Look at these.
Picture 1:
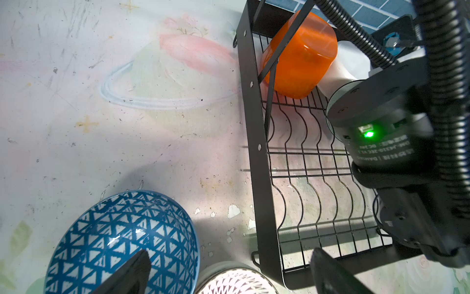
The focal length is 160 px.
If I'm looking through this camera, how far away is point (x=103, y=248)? 16.9 centimeters
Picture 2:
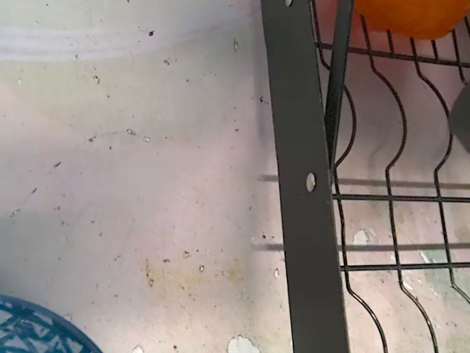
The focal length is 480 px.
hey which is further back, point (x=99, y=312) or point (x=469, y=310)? point (x=469, y=310)
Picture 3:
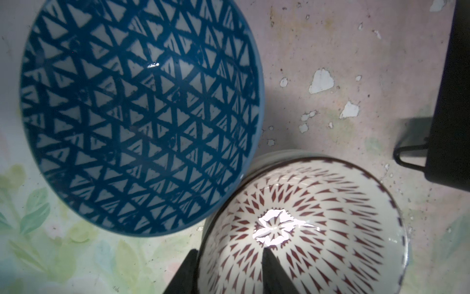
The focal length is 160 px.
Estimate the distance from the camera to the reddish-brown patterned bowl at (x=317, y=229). 12.1 centimeters
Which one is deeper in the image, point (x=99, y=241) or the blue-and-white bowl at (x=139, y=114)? point (x=99, y=241)
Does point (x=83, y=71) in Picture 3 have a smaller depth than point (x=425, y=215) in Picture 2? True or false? true
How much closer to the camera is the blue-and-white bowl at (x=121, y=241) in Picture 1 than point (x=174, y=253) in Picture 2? 7.5 centimeters
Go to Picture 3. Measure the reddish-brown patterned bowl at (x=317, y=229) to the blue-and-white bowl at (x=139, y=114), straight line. 15.2 centimeters
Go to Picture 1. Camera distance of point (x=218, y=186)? 25.3 centimeters
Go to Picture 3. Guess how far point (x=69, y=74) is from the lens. 9.0 centimeters
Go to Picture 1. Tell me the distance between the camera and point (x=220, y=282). 18.4 centimeters
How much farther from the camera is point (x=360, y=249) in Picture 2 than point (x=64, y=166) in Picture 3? 20.0 centimeters
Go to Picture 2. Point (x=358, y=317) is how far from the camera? 27.4 centimeters
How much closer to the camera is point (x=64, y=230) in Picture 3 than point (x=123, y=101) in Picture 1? 7.7 centimeters
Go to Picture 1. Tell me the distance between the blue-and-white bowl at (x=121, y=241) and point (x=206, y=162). 13.7 centimeters
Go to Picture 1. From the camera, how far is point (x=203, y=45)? 31.4 centimeters
